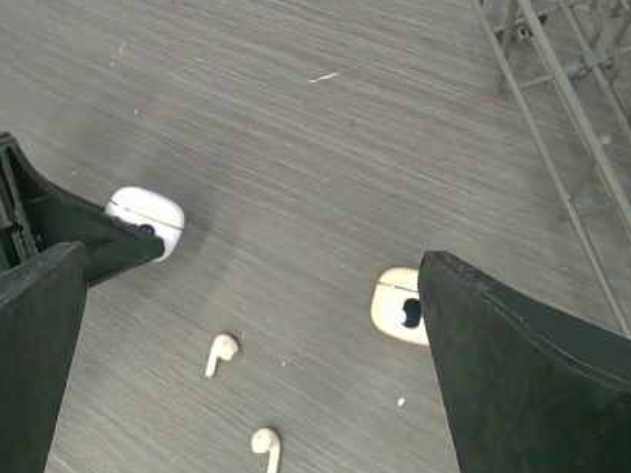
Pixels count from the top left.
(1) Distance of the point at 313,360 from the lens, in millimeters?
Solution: I'd say 413 millimeters.
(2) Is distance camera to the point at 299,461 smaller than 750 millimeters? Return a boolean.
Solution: true
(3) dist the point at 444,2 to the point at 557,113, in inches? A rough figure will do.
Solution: That's roughly 5 inches.
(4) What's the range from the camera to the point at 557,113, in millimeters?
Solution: It's about 418 millimeters away.
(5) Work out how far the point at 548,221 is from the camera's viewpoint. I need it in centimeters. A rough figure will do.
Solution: The point at 548,221 sits about 40 centimeters away.
